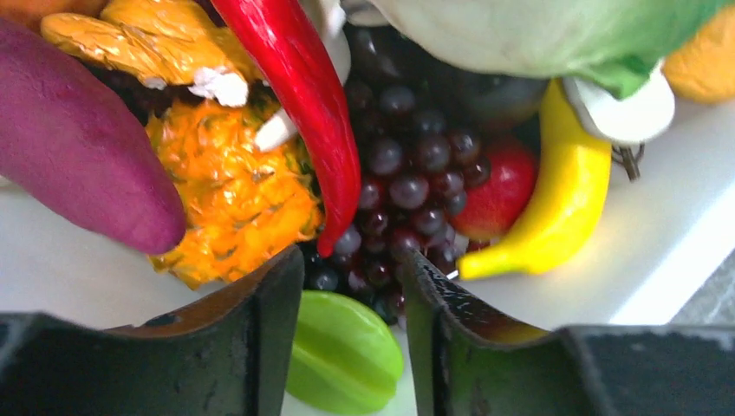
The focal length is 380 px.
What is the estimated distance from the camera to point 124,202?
12.4cm

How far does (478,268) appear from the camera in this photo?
7.85 inches

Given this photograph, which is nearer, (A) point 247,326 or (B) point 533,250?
(A) point 247,326

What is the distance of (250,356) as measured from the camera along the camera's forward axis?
79 mm

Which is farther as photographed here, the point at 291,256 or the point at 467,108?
the point at 467,108

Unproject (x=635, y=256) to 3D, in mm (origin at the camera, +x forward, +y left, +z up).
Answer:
(181, -131, -23)

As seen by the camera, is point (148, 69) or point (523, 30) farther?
point (148, 69)

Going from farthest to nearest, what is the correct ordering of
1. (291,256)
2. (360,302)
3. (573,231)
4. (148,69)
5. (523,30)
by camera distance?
(360,302), (573,231), (148,69), (291,256), (523,30)

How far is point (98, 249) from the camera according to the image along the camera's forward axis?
18.5cm

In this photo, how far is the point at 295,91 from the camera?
0.145m

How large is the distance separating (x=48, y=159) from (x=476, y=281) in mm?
232

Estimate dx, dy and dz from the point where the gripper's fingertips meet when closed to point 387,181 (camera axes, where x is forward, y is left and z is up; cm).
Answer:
(4.4, -1.7, 3.2)

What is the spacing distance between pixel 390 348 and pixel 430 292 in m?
0.147

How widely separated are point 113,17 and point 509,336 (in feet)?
0.608

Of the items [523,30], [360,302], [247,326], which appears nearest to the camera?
[247,326]

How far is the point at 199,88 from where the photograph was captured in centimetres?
16.0

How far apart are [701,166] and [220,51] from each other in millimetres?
238

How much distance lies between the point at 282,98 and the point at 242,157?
0.037 m

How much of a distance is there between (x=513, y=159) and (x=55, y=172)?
217mm

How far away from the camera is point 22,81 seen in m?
0.117

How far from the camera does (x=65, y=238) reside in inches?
6.85

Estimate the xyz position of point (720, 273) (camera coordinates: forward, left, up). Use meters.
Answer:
(0.368, -0.352, -0.063)

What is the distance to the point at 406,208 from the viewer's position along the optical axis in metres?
0.192

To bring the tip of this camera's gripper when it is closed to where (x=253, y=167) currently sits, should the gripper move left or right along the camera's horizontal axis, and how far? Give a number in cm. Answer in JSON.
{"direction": "left", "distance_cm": 4.5}

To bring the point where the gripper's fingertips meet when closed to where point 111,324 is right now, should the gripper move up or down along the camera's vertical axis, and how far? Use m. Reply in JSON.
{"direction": "down", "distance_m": 0.031}

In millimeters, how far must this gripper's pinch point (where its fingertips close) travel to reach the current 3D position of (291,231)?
52

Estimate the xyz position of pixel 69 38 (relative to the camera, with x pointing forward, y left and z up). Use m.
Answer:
(0.140, 0.112, 0.065)
